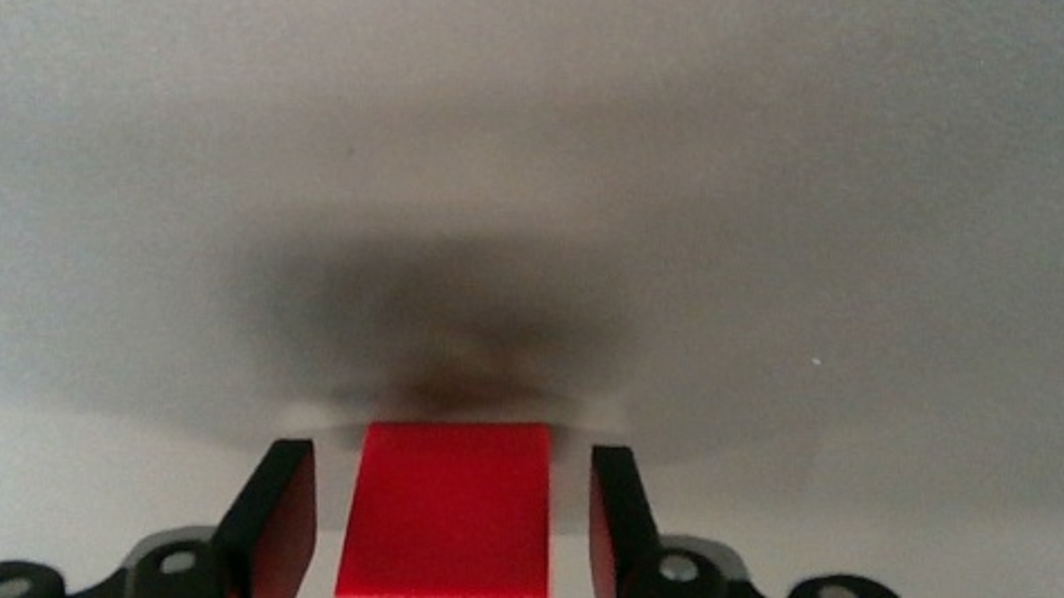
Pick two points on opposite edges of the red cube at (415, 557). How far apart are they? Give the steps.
True size ≈ 3.3 cm
Opposite edges: (338, 557), (552, 557)
Size in the image = 552 − 338 = 214 px
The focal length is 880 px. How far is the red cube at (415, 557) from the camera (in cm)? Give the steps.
Depth = focal length × true size ÷ size in the image = 880 × 3.3 ÷ 214 = 13.6 cm
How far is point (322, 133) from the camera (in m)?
0.119
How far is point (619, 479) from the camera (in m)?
0.143
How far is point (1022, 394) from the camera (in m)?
0.143
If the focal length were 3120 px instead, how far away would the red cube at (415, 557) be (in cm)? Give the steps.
Depth = focal length × true size ÷ size in the image = 3120 × 3.3 ÷ 214 = 48.1 cm
